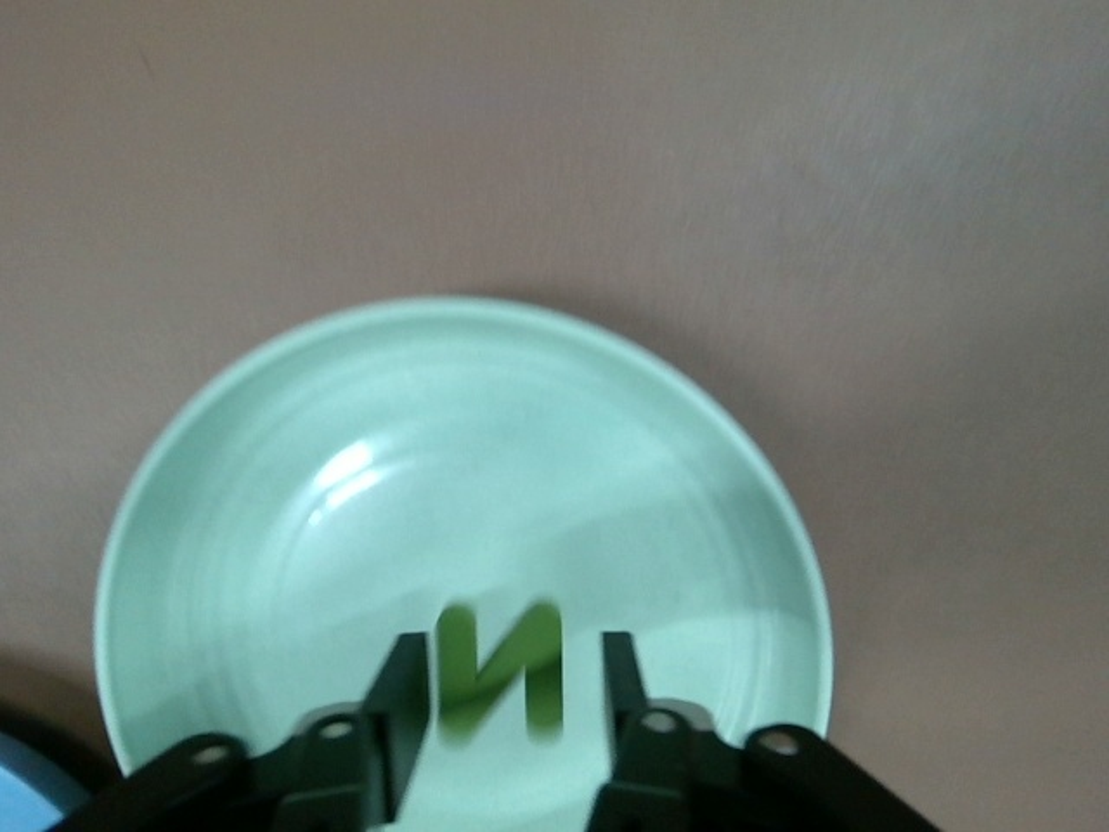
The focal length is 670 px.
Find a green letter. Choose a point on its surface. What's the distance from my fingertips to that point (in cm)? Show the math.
Where the fingertips would meet: pixel (514, 663), depth ~ 16.4 cm
Green letter: pixel (529, 650), depth ~ 16.1 cm
Ahead = object depth - fingertip depth = 16.1 - 16.4 = -0.3 cm
Right of the fingertips ~ 0.4 cm
Down from the fingertips ~ -0.4 cm
Straight-line distance = sqrt(ahead**2 + right**2 + down**2) = sqrt((-0.3)**2 + 0.4**2 + (-0.4)**2) = 0.6 cm
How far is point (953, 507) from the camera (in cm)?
19.2
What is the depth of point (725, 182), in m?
0.184
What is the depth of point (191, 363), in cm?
19.8
